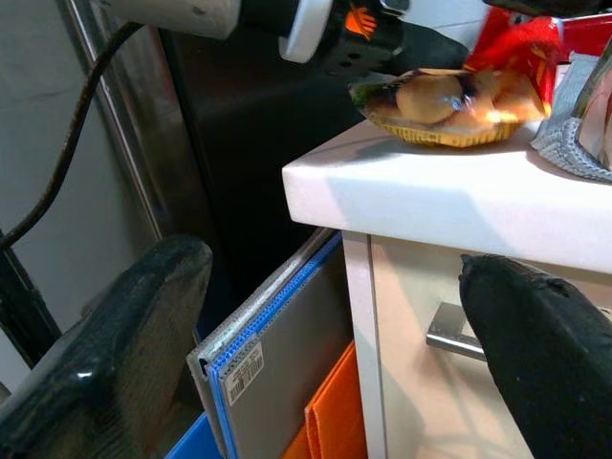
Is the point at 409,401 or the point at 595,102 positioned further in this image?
the point at 409,401

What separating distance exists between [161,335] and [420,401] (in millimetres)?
268

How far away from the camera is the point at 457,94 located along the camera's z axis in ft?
0.644

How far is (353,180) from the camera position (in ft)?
0.713

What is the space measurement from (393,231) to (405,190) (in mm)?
26

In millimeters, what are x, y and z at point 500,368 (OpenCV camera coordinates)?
(43, 31, 84)

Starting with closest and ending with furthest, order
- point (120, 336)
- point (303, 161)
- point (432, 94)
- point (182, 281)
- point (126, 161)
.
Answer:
point (120, 336) → point (182, 281) → point (432, 94) → point (303, 161) → point (126, 161)

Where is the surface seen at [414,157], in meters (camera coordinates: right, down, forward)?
(0.063, -0.039, 0.222)

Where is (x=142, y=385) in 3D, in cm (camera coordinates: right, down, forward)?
(-2.7, 2.7, 6.5)

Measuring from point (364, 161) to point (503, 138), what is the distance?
0.247 feet

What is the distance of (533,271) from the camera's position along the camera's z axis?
81 millimetres

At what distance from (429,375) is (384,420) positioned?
82 millimetres

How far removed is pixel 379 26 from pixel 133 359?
17.1 centimetres

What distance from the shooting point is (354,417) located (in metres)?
0.365

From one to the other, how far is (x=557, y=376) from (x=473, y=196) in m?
0.127

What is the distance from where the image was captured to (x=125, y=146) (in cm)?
29.9

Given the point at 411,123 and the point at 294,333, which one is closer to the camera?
the point at 411,123

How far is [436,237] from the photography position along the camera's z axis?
7.89 inches

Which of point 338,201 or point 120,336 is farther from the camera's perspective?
point 338,201

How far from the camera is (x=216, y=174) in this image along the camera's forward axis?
0.351 m

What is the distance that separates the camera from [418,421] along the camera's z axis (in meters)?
0.301

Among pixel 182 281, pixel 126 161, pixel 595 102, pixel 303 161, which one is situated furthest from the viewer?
pixel 126 161

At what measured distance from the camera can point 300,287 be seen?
0.272 meters
